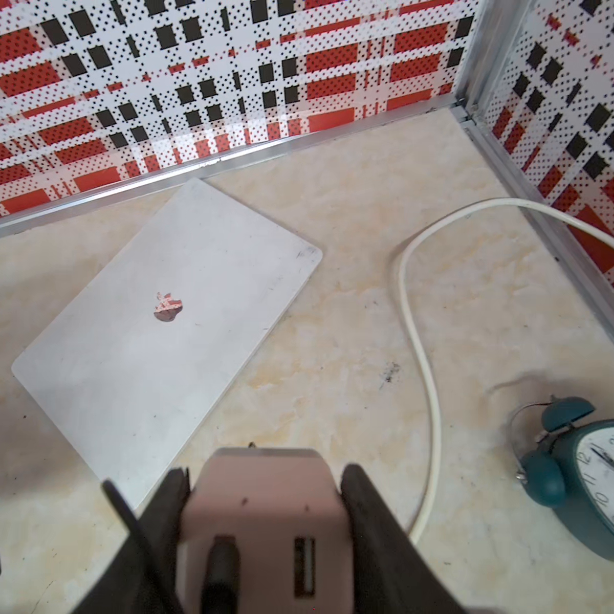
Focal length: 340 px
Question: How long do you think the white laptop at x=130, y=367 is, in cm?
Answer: 31 centimeters

